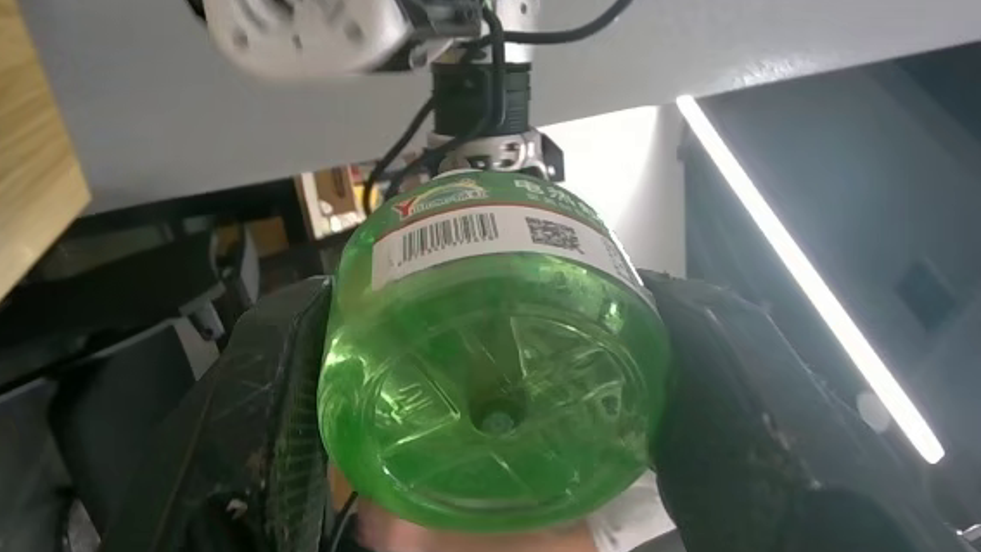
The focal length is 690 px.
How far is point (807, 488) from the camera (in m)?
0.056
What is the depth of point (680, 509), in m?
0.077
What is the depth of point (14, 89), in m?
0.451
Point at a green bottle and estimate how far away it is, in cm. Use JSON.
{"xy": [493, 372], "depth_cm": 7.5}
